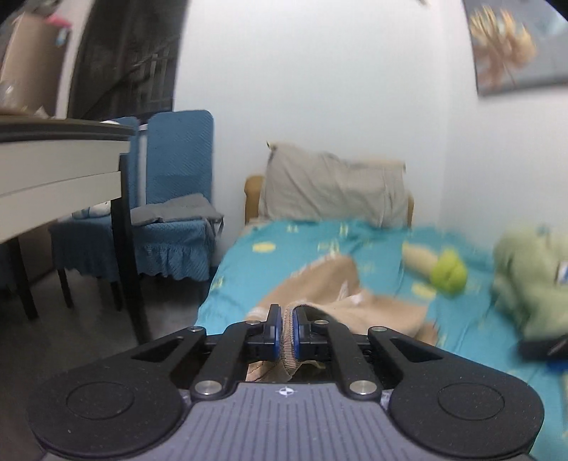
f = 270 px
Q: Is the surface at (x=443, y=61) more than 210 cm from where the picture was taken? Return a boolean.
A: false
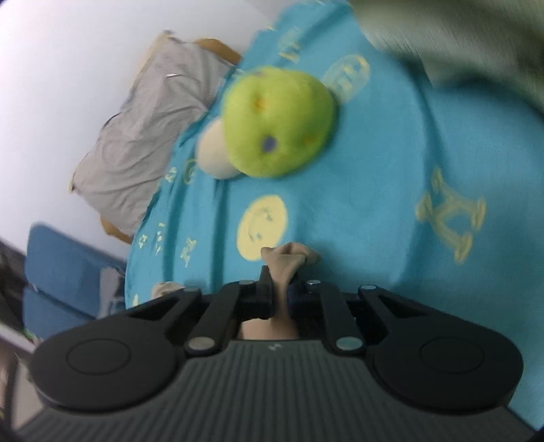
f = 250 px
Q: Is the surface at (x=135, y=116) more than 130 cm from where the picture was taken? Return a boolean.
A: false
